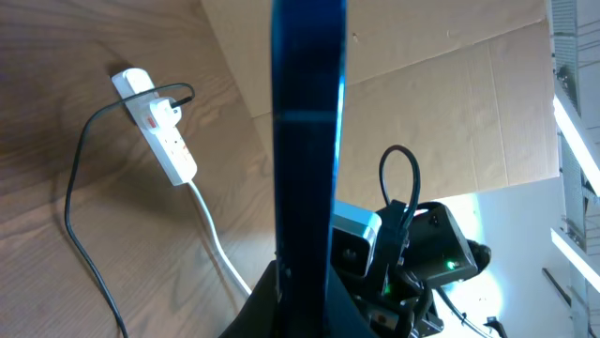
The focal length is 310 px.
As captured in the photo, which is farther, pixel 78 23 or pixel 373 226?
pixel 78 23

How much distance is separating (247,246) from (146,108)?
0.40m

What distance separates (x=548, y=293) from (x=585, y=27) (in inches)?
132.80

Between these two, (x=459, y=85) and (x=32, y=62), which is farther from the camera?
(x=459, y=85)

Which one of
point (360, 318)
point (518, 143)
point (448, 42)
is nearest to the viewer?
point (360, 318)

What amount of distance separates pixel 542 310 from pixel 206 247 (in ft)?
17.54

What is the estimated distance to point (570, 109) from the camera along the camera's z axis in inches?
113.91

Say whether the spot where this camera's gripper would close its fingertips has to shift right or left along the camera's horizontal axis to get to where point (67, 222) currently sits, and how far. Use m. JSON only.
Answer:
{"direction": "left", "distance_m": 0.282}

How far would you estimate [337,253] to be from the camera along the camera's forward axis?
7.67 inches

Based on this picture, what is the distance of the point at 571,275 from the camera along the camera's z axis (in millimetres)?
3775

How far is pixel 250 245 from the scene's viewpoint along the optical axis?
75.0 centimetres

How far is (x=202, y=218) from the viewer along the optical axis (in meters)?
0.60

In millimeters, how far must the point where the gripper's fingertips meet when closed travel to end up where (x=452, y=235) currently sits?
199

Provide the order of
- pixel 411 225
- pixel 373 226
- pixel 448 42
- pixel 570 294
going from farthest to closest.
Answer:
1. pixel 570 294
2. pixel 448 42
3. pixel 411 225
4. pixel 373 226

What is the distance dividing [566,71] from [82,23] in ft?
12.35

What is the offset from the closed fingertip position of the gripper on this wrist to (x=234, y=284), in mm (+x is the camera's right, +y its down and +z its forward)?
(-143, 212, 551)

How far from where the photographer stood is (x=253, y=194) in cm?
83.3

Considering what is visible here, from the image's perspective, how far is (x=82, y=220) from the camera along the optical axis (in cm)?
38.1

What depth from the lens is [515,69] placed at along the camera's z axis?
73.1 centimetres

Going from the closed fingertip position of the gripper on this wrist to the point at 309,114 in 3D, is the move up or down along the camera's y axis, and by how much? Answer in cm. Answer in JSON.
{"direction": "up", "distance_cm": 4.2}

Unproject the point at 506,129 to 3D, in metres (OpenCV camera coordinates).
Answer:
(0.537, -0.106, 0.792)

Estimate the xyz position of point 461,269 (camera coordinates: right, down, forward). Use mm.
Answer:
(131, 83, 249)

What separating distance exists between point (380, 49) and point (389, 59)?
0.04m

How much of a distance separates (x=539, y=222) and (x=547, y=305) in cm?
137.0

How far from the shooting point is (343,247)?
188 mm

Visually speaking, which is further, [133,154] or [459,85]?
[459,85]

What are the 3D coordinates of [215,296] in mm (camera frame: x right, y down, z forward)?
(-166, 242, 579)
